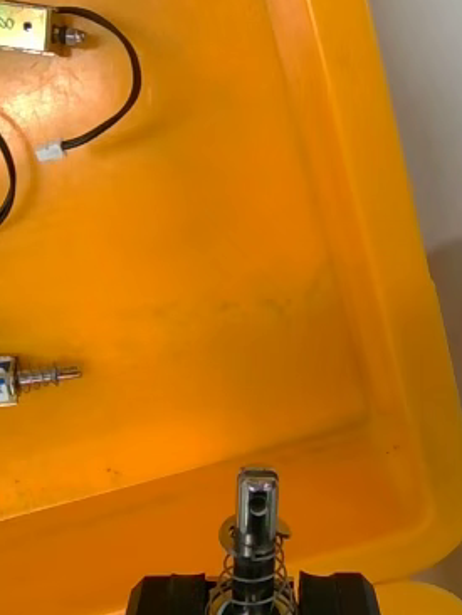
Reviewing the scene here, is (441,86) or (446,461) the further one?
(441,86)

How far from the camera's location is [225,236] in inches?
9.62

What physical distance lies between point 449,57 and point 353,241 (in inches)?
3.46

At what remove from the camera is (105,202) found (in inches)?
9.45

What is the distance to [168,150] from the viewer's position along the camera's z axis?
0.770 ft

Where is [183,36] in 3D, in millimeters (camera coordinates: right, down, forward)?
(-16, -93, 223)

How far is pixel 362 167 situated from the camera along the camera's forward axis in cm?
17.2

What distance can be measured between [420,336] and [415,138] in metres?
0.09

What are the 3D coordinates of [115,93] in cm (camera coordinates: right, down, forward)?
(-4.0, -7.5, 22.9)

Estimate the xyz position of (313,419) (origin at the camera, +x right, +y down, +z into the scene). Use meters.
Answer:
(0.033, 0.045, 0.268)

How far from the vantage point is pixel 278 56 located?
22.5 centimetres

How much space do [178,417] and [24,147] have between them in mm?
118

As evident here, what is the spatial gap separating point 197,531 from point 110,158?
0.14m

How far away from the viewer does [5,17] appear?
20.6 cm

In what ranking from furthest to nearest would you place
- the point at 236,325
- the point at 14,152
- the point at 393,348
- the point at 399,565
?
the point at 236,325 > the point at 14,152 > the point at 399,565 > the point at 393,348

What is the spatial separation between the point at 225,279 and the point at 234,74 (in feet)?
0.24

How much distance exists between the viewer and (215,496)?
26.0 centimetres

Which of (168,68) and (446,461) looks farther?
(168,68)

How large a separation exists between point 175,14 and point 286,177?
0.07 meters

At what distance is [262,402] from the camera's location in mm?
265

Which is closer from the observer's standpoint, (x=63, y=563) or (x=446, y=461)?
(x=446, y=461)

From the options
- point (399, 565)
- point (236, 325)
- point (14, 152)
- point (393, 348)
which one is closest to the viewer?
point (393, 348)

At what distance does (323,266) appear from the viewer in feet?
0.81
